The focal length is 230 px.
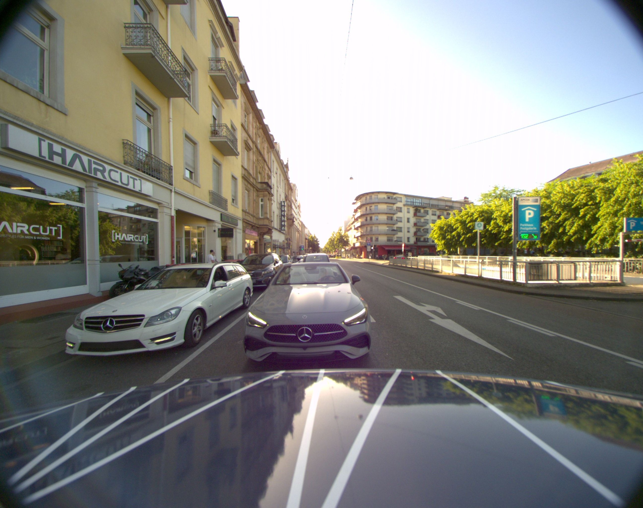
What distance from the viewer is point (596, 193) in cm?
1630

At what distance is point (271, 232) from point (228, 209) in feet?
31.2

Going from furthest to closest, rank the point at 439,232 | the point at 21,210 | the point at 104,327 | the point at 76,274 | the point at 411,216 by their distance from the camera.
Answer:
the point at 411,216
the point at 439,232
the point at 21,210
the point at 76,274
the point at 104,327

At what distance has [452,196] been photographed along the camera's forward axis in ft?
256

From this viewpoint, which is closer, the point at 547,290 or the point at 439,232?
the point at 547,290

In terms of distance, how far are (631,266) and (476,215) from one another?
1460cm

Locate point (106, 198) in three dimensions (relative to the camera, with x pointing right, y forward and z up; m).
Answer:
(-6.99, 7.29, 1.87)

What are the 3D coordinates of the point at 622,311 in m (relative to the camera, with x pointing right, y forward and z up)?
(8.57, 6.47, -1.56)

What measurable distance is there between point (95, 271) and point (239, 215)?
12.4 meters

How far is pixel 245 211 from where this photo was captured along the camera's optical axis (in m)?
19.6

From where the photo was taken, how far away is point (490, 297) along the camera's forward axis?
8789 millimetres

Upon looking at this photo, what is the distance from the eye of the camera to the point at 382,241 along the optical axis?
59901 millimetres

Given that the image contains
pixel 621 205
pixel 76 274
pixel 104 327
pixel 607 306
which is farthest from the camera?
pixel 621 205

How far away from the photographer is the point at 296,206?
2450 inches

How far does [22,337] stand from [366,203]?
61825mm

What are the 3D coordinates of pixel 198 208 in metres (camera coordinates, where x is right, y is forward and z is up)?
(-6.80, 12.36, 2.60)

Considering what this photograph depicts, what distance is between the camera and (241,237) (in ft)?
61.9

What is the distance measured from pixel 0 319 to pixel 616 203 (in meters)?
28.0

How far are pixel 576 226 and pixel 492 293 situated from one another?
14.5 meters

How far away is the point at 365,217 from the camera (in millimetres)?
63291

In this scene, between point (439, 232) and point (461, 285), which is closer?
point (461, 285)

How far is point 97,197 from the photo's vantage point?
700 cm

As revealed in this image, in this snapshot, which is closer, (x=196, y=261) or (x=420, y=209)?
(x=196, y=261)
